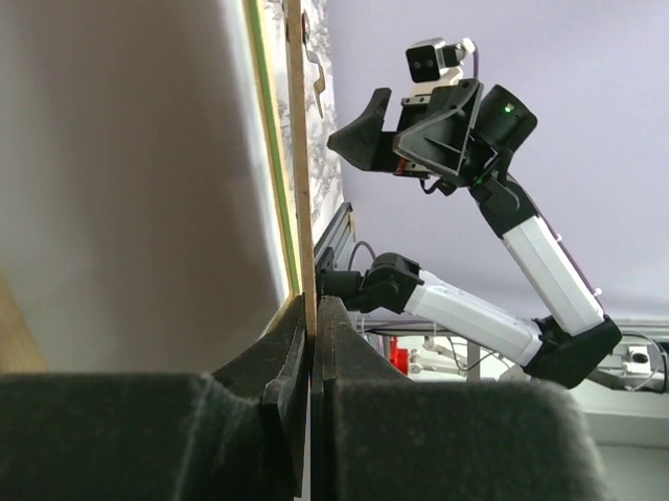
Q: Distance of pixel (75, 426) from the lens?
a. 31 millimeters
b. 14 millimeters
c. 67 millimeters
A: a
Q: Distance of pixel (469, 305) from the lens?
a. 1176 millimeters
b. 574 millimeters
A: b
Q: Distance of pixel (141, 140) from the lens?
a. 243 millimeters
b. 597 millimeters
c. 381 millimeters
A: a
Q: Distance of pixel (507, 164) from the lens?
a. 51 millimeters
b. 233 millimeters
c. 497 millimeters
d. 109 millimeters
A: c
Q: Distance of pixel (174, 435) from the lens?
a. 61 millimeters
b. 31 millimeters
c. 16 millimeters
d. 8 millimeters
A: b
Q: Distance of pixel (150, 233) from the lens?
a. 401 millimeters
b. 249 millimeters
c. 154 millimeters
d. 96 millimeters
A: b
